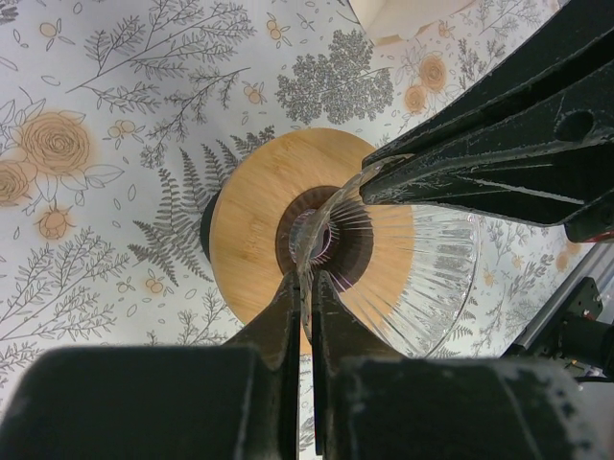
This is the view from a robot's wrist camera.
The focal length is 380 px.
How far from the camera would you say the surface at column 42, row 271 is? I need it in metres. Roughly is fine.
0.26 metres
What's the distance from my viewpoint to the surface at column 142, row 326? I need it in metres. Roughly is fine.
0.29 metres
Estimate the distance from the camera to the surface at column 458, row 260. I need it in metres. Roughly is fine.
0.21 metres
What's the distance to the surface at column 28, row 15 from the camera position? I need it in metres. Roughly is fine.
0.25 metres
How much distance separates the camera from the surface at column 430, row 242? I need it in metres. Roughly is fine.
0.21 metres
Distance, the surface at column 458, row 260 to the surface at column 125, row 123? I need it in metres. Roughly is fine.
0.25 metres
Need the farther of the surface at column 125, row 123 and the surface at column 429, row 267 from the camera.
the surface at column 125, row 123
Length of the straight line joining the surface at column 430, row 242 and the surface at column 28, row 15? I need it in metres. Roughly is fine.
0.30 metres
